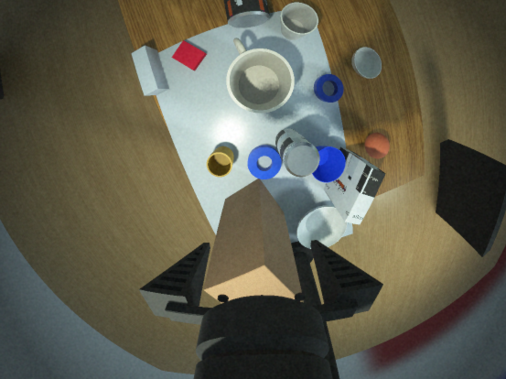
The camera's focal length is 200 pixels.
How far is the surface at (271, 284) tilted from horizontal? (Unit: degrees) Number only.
0

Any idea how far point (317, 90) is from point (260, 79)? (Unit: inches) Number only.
4

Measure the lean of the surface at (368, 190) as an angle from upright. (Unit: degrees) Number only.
90

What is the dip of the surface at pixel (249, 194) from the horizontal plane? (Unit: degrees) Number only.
90

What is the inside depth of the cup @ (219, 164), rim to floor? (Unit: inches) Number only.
2

